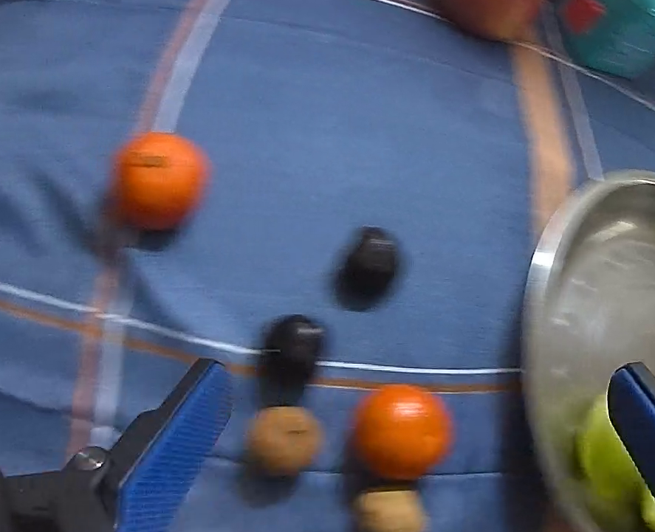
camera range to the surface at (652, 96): 0.296 m
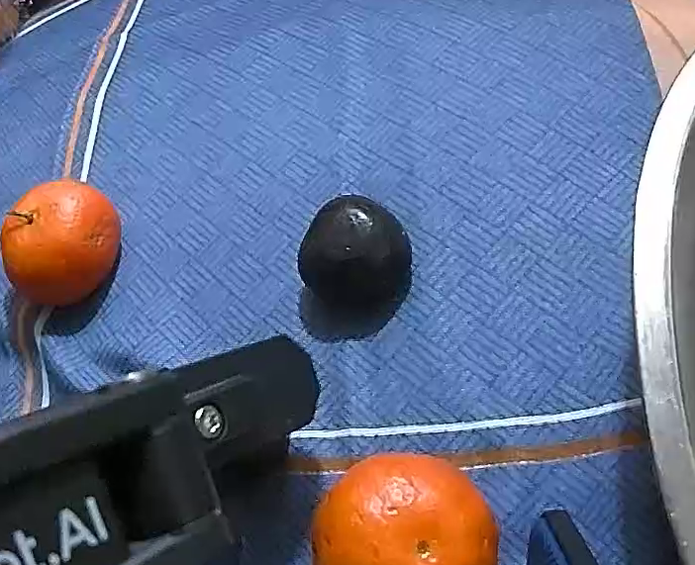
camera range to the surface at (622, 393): 0.123 m
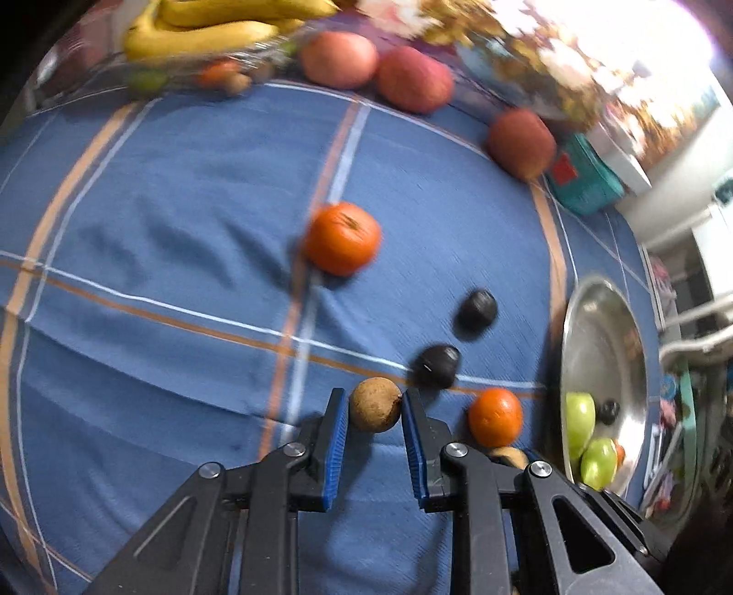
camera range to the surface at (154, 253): 0.123 m
